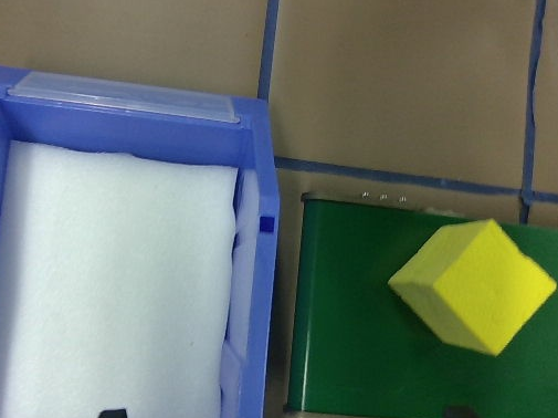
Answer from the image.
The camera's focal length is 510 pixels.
- Ignore everything else; how wide is the yellow block?
- Approximately 8.2 cm.
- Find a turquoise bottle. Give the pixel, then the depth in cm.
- I can't answer that: there isn't a turquoise bottle in the photo.
